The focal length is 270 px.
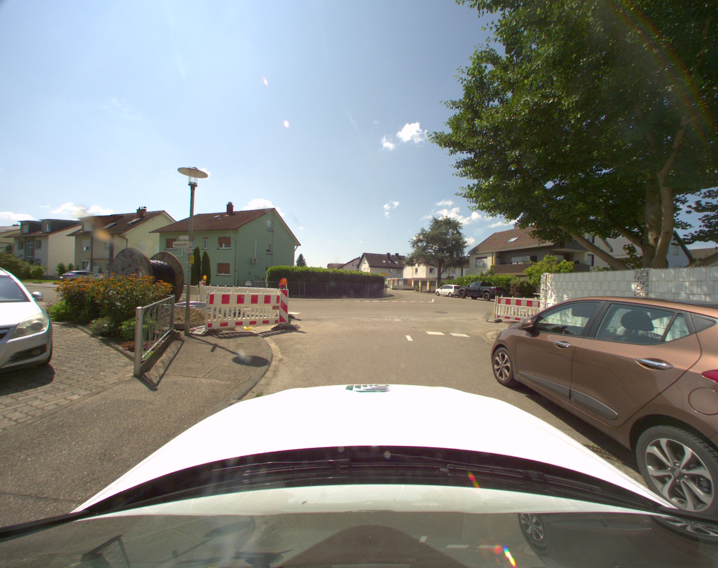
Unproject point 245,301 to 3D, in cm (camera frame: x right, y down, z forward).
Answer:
(-339, 53, 772)

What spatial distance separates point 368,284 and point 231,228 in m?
14.6

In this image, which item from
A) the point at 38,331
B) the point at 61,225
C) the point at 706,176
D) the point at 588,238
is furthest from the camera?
the point at 61,225

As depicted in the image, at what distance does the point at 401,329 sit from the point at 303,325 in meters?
3.22

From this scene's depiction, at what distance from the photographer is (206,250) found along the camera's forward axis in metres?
28.7

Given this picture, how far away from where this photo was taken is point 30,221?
41.9m

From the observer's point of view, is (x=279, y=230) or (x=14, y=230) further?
(x=14, y=230)

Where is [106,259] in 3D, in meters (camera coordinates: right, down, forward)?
(-32.76, -2.88, 34.13)

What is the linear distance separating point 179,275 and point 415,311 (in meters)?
10.8

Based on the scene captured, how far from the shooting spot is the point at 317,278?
2313 cm

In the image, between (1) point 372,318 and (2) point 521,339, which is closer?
(2) point 521,339

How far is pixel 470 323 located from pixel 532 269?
22364 millimetres

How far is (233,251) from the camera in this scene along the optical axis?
27398 millimetres

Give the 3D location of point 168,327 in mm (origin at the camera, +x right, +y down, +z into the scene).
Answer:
(-5132, 1155, 7062)

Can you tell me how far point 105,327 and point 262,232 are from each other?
85.6 feet

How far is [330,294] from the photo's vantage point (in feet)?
77.6

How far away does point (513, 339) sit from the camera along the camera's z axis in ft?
12.9

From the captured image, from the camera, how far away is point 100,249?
115 ft

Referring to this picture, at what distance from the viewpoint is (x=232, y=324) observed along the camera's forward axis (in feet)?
24.5

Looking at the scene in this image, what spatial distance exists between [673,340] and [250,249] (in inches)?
1214

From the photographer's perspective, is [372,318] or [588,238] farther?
[372,318]

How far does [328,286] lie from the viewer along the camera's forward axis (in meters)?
23.8

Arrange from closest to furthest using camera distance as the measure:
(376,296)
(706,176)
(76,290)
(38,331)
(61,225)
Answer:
(38,331), (706,176), (76,290), (376,296), (61,225)
